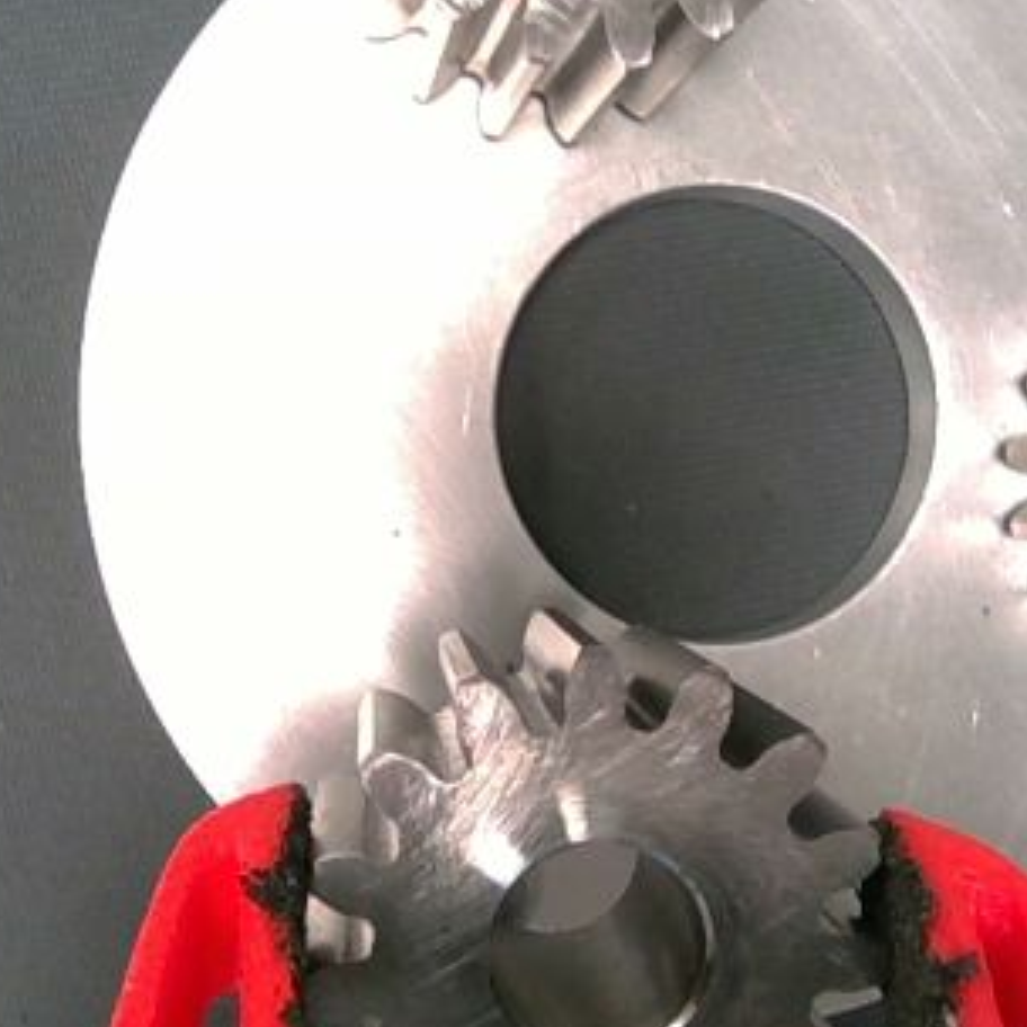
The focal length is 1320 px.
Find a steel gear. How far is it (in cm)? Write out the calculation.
Location: (613, 947)
Edges: (360, 917), (859, 943)
Size in the image = √((859 - 360)² + (943 - 917)²) = 500 px
Real size ≈ 3.5 cm
Distance from the camera = focal length × real size / size in the image = 1320 × 3.5 / 500 = 9.2 cm
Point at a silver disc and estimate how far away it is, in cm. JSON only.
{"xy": [957, 103], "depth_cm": 14.5}
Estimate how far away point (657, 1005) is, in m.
0.093
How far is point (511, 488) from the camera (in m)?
0.145
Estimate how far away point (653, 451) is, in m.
0.148
